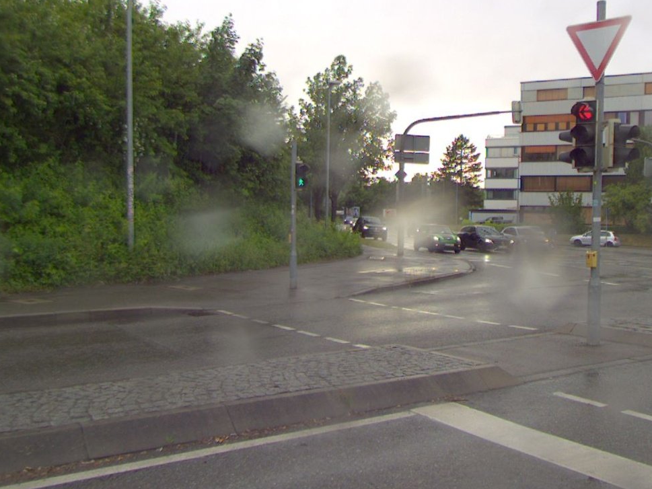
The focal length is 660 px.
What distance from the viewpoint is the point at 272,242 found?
20362 mm

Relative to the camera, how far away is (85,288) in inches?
536

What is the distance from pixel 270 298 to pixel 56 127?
886 cm

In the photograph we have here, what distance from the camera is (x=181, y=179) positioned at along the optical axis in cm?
2102

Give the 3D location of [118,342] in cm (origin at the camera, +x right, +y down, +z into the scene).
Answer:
(-462, 210, 1506)

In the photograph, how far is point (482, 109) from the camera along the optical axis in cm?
2986

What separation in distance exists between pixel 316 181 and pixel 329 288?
38654 mm

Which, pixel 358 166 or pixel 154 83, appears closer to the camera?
pixel 154 83

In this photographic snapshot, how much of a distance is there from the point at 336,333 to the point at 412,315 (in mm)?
2352

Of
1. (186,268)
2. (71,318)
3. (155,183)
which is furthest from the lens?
(155,183)

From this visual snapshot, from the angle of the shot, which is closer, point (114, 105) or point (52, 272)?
point (52, 272)

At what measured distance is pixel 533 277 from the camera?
1851 cm

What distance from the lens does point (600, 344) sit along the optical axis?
26.9 ft

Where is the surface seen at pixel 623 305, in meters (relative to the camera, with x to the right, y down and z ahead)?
(4.87, 0.96, 10.72)

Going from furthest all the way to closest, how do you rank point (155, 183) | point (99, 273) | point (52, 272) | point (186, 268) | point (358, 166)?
point (358, 166), point (155, 183), point (186, 268), point (99, 273), point (52, 272)

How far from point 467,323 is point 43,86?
40.3ft

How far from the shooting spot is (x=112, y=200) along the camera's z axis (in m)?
16.4

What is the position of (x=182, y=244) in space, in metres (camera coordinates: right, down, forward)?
(-3.57, 0.00, 16.66)

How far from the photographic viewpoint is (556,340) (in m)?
8.25

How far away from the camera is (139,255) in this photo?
15.3 m

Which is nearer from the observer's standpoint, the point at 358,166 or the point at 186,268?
the point at 186,268

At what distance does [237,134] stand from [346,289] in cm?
1165

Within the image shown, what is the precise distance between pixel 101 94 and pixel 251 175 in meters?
9.45
